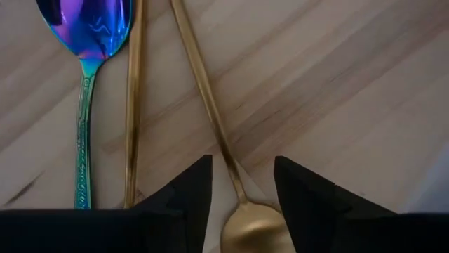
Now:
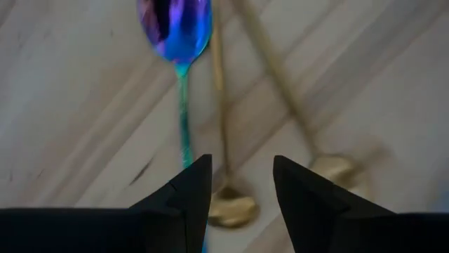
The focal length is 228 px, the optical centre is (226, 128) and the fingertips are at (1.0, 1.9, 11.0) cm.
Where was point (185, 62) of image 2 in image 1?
[96, 60]
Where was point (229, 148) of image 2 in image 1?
[136, 172]
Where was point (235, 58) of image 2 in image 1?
[160, 67]
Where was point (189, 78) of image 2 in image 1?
[98, 78]
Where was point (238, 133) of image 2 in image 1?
[149, 164]
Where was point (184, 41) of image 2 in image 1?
[95, 32]
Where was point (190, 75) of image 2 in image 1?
[100, 76]
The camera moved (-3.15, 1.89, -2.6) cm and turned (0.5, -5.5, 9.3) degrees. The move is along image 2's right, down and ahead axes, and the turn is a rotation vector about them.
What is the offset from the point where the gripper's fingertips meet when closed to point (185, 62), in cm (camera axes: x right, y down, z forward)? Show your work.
Same point in image 1: (96, 60)
Lens distortion: small
Without the rotation = (96, 60) rotated by (-0.5, 5.5, -9.3) degrees = (115, 84)
Shift in x = 115 - 185 = -70 px
Pixels from centre = 115 - 226 = -111 px
Depth = (focal length * move right - pixels from centre * move ahead) / shift = (228 * (-3.15) - (-111) * (-2.6)) / (-70) = (-718.2 - 288.6) / (-70) = -1006.8 / (-70) = 14.4 cm
Right of the camera = (x - centre x) * depth / focal length = (185 - 226) * 14.4 / 228 = -2.6 cm
Down from the camera = (y - centre y) * depth / focal length = (62 - 128) * 14.4 / 228 = -4.2 cm
From the fingertips = (right, down, depth) - fingertips = (-2.6, -4.2, 14.4) - (1.0, 1.9, 11.0) = (-3.6, -6.1, 3.4) cm
Between the fingers? no
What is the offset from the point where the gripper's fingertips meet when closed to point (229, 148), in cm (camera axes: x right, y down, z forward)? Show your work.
Same point in image 1: (136, 172)
Lens distortion: small
Without the rotation = (136, 172) rotated by (-0.5, 5.5, -9.3) degrees = (168, 185)
Shift in x = 168 - 229 = -61 px
Pixels from centre = 168 - 226 = -58 px
Depth = (focal length * move right - pixels from centre * move ahead) / shift = (228 * (-3.15) - (-58) * (-2.6)) / (-61) = (-718.2 - 150.8) / (-61) = -869 / (-61) = 14.2 cm
Right of the camera = (x - centre x) * depth / focal length = (229 - 226) * 14.2 / 228 = 0.2 cm
Down from the camera = (y - centre y) * depth / focal length = (148 - 128) * 14.2 / 228 = 1.2 cm
From the fingertips = (right, down, depth) - fingertips = (0.2, 1.2, 14.2) - (1.0, 1.9, 11.0) = (-0.8, -0.7, 3.2) cm
Between the fingers? no
